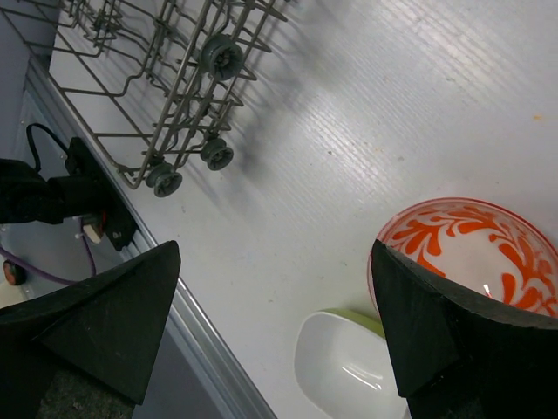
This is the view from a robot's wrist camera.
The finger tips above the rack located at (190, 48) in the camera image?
No.
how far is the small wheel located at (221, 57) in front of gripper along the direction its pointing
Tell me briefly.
Looks like 16.3 cm.
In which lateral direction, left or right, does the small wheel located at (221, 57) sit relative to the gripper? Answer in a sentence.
I'm going with left.
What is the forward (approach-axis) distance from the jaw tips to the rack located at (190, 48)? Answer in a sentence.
I'd say 16.4 cm.
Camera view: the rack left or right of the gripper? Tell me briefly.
From what I can see, left.
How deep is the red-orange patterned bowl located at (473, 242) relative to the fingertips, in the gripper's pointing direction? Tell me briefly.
Close to 5.5 cm.
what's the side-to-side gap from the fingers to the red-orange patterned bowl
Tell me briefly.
Probably 13.8 cm right.
